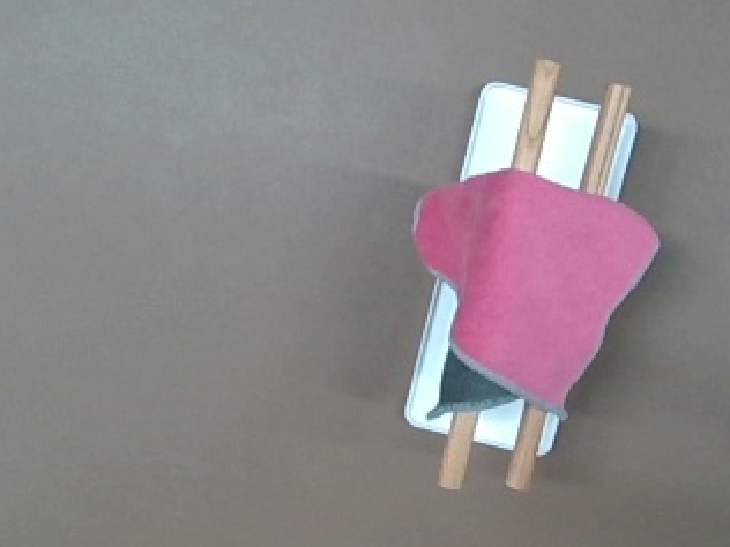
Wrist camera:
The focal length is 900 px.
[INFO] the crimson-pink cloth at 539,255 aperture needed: 4 in
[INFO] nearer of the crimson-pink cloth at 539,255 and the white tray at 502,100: the crimson-pink cloth
